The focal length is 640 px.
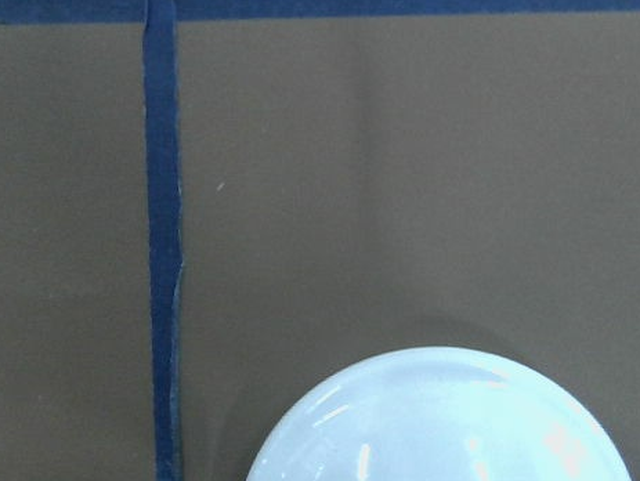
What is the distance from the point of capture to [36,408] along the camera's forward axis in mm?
193

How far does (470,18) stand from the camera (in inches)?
6.88

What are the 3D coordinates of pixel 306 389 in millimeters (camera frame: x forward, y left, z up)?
(187, 4, -43)

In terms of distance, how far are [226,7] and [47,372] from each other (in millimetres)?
117

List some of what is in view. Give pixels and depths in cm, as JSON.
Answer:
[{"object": "lid", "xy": [443, 454], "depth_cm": 17.6}]

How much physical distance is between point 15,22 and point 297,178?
0.299 feet

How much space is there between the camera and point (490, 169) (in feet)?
0.583

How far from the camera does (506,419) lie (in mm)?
174

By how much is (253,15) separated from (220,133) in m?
0.034

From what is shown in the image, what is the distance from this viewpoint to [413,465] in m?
0.177

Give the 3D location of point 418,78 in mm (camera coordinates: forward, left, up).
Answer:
(177, -27, 46)

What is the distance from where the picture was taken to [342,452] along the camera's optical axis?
179mm

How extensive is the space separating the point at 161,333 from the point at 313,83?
0.275 ft

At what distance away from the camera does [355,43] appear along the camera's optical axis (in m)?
0.178

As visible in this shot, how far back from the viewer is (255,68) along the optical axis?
0.181 meters
